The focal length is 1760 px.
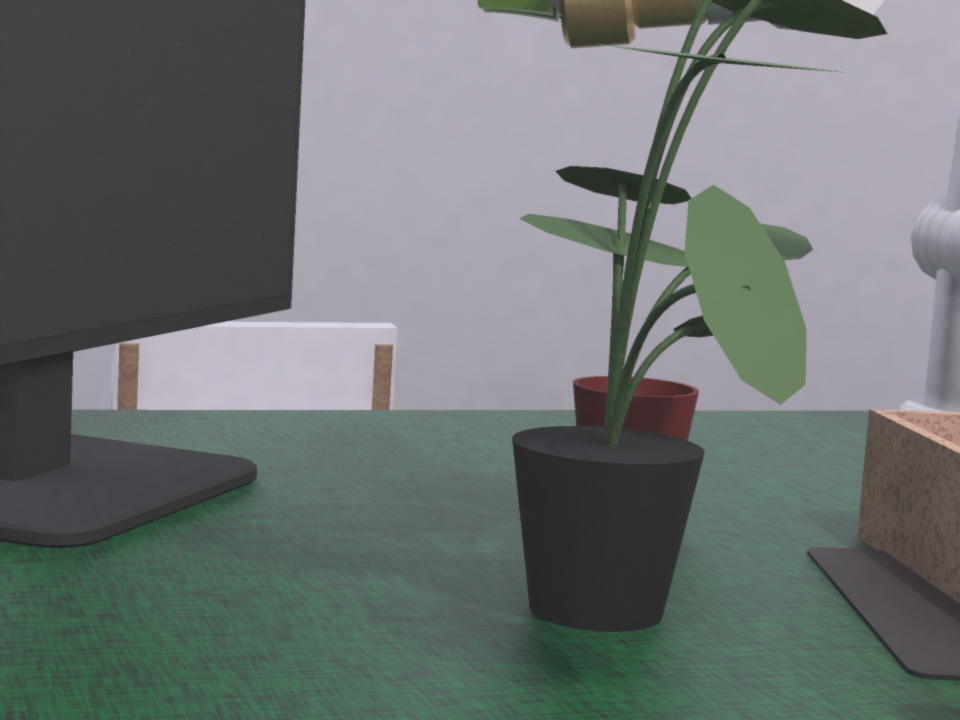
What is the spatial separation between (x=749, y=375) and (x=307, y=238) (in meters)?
3.026

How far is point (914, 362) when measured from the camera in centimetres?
427.4

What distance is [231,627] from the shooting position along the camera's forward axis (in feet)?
2.525

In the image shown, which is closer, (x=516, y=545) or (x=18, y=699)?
(x=18, y=699)

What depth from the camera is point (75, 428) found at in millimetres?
1192

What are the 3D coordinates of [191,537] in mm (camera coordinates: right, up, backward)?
(-151, -93, -920)

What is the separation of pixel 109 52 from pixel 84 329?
0.159m

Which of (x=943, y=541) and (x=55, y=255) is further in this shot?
(x=55, y=255)

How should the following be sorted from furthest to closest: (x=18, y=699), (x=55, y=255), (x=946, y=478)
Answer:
(x=55, y=255), (x=946, y=478), (x=18, y=699)

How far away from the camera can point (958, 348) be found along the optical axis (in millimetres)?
1265

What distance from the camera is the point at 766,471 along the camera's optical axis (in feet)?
3.907

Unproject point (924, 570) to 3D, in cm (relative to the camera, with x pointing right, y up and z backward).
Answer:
(23.2, -11.0, -91.9)

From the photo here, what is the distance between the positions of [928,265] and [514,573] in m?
0.539

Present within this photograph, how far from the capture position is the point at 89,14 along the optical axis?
982 mm

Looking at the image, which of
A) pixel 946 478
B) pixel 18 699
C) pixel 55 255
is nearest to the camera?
pixel 18 699

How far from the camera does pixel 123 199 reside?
103.6 centimetres

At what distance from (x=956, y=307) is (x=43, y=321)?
654 mm

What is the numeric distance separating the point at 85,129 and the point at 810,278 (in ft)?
10.781

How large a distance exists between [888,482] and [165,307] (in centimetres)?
45.2

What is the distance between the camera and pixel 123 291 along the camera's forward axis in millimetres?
1047

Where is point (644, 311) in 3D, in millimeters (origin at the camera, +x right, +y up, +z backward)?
(371, 109, -3962)

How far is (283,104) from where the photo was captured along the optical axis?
1223 millimetres

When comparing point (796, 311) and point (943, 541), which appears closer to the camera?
point (796, 311)
